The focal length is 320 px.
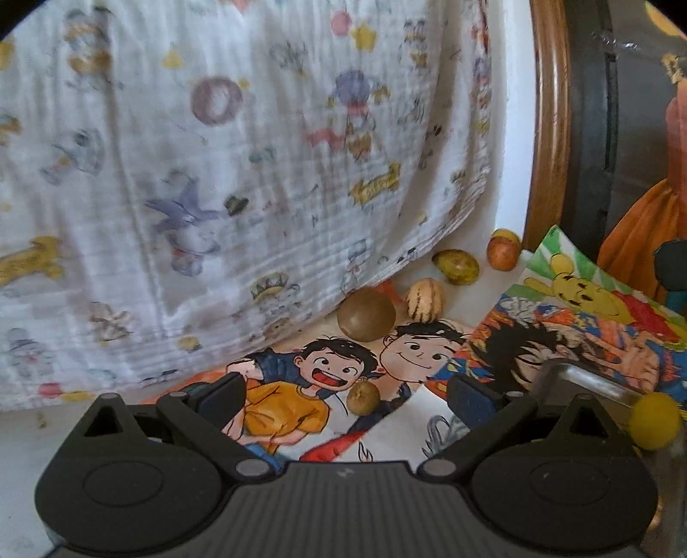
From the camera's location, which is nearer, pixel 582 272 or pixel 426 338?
pixel 426 338

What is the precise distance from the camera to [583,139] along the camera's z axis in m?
0.558

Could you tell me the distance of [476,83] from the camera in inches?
14.55

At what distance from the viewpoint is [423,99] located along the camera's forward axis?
290 mm

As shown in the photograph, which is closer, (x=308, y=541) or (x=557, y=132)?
(x=308, y=541)

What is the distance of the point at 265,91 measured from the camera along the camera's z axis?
0.188 meters

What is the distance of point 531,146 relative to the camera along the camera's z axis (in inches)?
19.99

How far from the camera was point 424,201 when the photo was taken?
1.281 feet

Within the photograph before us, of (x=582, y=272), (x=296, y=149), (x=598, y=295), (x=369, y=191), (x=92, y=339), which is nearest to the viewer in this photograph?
(x=92, y=339)

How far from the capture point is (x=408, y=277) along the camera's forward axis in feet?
1.503

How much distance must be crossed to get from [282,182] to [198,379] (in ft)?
0.635

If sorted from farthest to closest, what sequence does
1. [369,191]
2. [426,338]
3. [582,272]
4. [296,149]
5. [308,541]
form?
1. [582,272]
2. [426,338]
3. [369,191]
4. [296,149]
5. [308,541]

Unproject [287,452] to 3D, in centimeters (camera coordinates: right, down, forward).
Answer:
(-4.4, 11.6, 21.8)

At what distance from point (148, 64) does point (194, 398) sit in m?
0.199

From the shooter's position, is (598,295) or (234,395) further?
(598,295)

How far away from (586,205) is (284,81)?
794 mm

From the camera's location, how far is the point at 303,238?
264 mm

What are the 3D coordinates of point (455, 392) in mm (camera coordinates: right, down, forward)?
(46, 40, 124)

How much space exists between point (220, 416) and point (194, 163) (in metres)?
0.162

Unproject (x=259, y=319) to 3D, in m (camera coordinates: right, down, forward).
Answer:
(-0.072, 0.018, 0.260)

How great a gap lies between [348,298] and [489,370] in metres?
0.170

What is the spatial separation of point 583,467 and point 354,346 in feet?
0.977

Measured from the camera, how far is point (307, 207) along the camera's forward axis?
25.4 centimetres
